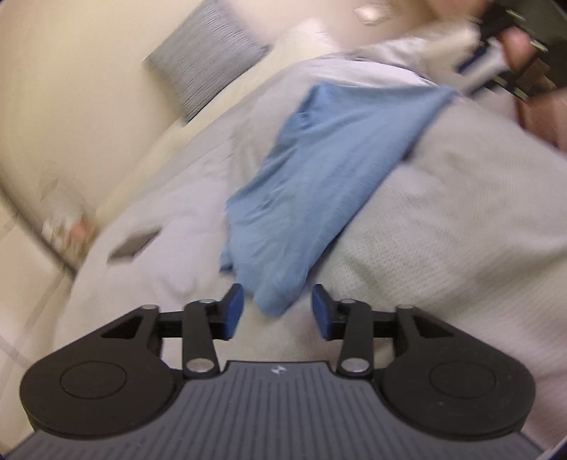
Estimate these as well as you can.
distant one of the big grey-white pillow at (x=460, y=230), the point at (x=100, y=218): the point at (x=100, y=218)
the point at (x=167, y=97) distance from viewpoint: 95.8 cm
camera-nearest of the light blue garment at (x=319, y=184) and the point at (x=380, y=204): the point at (x=380, y=204)
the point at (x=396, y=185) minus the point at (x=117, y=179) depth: -101.4 cm
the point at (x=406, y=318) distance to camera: 8.2 cm
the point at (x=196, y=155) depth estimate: 69.1 cm
